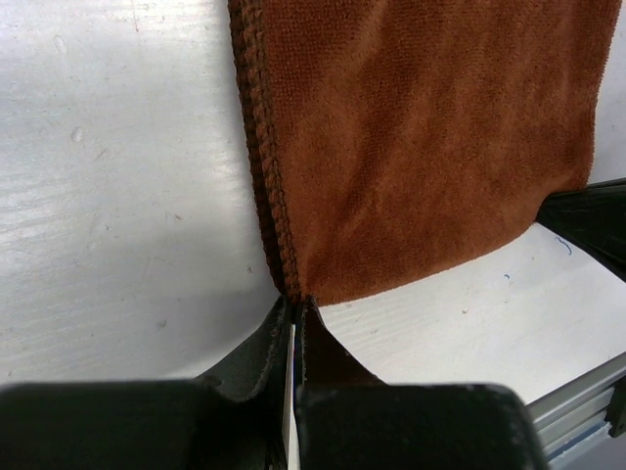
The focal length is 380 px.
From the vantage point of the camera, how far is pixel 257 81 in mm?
112

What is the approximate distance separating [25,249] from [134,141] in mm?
44

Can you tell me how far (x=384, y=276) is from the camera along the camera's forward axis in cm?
15.9

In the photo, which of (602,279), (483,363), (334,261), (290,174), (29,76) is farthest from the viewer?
(602,279)

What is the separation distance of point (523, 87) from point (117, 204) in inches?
6.19

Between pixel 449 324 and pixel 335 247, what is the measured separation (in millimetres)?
97

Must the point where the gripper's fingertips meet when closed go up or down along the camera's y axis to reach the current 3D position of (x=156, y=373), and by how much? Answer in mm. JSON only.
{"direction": "down", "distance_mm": 26}

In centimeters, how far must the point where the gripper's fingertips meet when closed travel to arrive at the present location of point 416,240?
5.5

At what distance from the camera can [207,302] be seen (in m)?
0.139

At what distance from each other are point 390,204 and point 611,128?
144 millimetres

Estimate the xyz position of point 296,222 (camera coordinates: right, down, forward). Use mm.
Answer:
(-8, -5, 133)

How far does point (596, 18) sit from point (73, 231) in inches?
8.14

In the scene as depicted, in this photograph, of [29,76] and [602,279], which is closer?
[29,76]

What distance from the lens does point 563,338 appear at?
10.43 inches

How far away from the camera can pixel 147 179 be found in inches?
4.52

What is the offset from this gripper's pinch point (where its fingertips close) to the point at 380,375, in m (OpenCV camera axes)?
(0.040, 0.046, 0.048)

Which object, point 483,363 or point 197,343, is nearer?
point 197,343

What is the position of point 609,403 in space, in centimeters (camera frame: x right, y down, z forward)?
(26.4, 15.0, 34.2)

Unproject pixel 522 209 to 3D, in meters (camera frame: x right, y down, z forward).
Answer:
(0.096, -0.014, 0.178)

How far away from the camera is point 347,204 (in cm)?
13.9

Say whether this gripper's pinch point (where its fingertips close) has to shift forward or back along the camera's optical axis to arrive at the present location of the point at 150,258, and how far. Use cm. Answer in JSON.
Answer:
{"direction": "back", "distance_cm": 2.4}

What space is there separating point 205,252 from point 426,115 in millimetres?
93

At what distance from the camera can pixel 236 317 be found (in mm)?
146

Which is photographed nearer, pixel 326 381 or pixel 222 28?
pixel 326 381

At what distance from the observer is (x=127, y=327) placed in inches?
5.11

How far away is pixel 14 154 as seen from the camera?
0.325ft

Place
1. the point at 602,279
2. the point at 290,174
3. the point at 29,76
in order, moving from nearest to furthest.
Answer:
the point at 29,76
the point at 290,174
the point at 602,279
